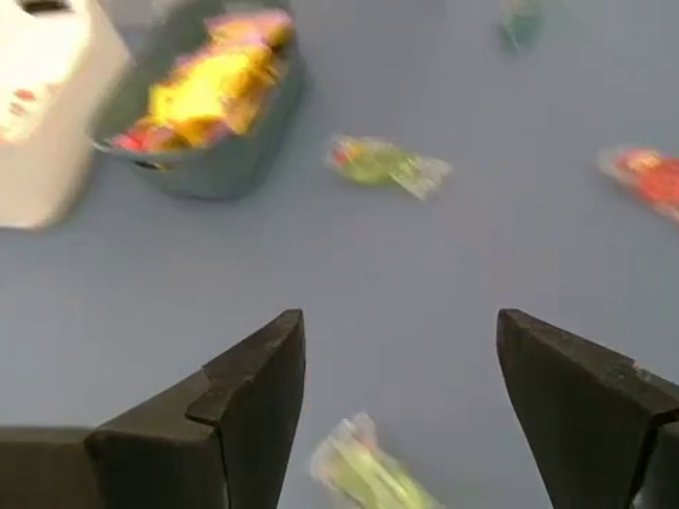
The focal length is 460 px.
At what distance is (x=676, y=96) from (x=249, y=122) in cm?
25.4

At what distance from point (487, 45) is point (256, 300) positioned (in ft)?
0.774

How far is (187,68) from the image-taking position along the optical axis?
1.073 feet

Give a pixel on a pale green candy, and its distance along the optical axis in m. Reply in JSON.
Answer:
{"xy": [362, 474], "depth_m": 0.194}

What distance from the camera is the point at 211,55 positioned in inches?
12.42

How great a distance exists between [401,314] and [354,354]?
3.2 cm

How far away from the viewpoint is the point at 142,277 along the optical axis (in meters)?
0.299

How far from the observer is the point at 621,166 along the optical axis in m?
0.237

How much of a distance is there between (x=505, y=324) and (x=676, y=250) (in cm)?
17.2

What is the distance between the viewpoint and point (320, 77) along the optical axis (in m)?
0.349

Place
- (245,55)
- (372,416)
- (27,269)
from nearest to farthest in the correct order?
(372,416) → (245,55) → (27,269)

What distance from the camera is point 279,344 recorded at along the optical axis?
0.085 metres

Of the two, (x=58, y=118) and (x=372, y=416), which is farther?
(x=58, y=118)

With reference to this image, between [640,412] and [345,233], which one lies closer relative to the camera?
[640,412]

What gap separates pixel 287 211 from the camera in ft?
0.959

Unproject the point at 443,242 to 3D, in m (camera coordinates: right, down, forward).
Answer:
(0.058, -0.007, 0.251)

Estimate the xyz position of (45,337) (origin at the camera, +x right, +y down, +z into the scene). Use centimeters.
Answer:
(-18.6, 5.2, 29.5)

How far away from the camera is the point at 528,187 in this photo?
0.832ft
